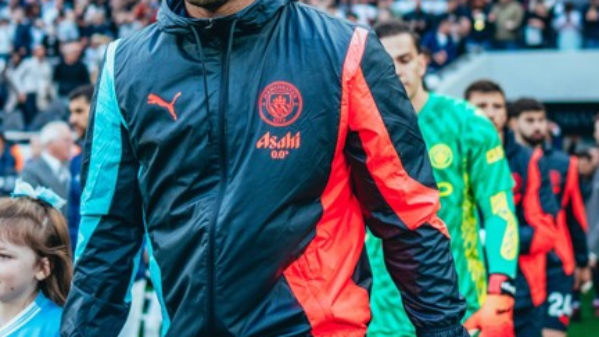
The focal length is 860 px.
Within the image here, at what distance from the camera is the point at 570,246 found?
20.5 feet

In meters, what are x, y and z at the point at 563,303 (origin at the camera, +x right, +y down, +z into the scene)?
(1.70, 0.87, 5.67)

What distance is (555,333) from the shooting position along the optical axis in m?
5.64

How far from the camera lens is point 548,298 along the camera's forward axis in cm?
562

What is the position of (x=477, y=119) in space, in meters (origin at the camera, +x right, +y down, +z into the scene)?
(0.82, -0.23, 4.02)

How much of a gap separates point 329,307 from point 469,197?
1.96 metres

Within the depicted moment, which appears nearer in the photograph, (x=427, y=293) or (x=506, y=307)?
(x=427, y=293)

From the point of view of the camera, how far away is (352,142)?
7.48 ft

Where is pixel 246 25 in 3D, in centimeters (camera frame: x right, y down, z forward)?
(-14, -38, 227)

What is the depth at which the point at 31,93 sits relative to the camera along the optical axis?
16479mm

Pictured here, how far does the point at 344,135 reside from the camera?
2273 millimetres

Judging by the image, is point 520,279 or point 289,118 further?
point 520,279

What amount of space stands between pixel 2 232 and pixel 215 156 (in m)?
1.25

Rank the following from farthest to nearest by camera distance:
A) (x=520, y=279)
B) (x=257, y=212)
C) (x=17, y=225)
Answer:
(x=520, y=279) → (x=17, y=225) → (x=257, y=212)

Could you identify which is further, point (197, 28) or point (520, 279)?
point (520, 279)

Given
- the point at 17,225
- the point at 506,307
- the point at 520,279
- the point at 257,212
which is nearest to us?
the point at 257,212

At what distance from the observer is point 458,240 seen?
4004 mm

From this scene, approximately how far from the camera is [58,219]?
129 inches

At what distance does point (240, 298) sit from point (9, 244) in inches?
49.9

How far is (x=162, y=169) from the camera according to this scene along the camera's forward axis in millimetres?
2287

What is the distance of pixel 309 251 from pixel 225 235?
0.24 m

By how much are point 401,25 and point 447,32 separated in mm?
12238

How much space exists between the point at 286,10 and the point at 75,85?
14.0 meters
